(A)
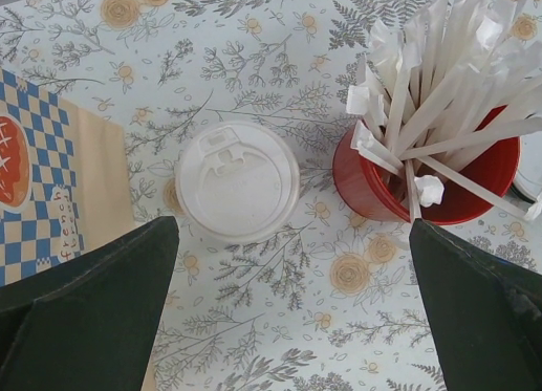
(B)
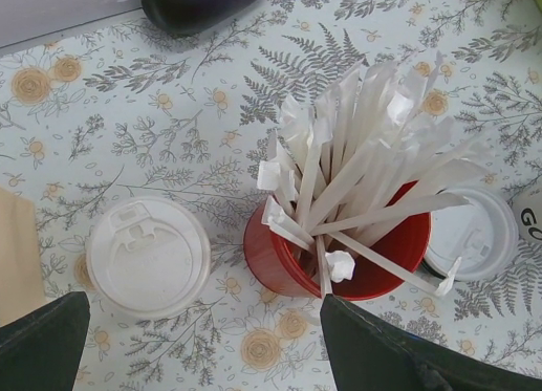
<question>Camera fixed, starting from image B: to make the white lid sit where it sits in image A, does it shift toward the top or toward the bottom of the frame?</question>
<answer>toward the top</answer>
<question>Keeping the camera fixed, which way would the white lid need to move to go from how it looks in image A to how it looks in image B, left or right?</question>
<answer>left</answer>
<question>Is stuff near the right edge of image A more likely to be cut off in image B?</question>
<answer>no</answer>
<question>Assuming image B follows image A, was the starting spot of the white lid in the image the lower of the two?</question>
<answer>no</answer>
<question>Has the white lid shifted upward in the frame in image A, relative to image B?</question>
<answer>yes</answer>
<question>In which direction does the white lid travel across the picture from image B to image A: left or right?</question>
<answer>right</answer>
